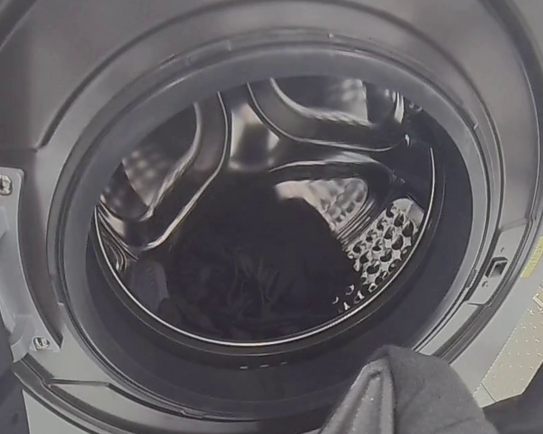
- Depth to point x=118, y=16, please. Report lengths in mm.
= 146
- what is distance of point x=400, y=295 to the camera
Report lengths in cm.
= 34.9
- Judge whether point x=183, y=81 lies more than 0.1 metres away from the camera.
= yes
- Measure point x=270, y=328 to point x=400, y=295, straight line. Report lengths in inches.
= 6.2
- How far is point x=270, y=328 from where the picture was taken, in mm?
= 417
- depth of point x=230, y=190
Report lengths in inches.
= 19.6
